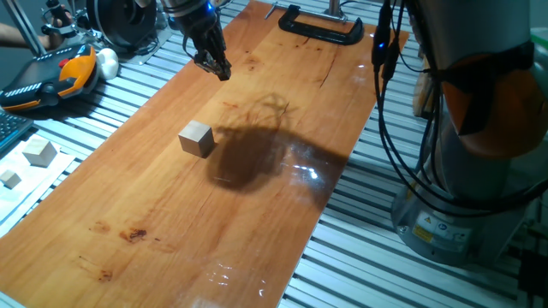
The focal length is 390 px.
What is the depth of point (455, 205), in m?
0.67
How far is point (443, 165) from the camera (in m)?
0.68
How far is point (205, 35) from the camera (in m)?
0.76
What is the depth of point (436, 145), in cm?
69.4
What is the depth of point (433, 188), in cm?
68.4
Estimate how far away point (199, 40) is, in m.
0.75
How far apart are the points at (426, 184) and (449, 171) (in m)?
0.05
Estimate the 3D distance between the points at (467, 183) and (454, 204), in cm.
4.1
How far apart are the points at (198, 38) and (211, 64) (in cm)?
5.8
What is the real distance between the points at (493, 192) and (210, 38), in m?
0.58
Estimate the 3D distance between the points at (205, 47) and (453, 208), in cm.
53.9
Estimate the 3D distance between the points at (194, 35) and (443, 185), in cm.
52.1
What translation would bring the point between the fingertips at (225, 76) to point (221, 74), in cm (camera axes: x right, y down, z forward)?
-0.5, 0.0, -2.9
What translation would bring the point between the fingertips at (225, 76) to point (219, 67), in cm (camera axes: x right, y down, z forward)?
-0.8, -1.2, -3.9
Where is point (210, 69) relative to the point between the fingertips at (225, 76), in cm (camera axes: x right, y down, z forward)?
-2.4, -0.3, -5.6
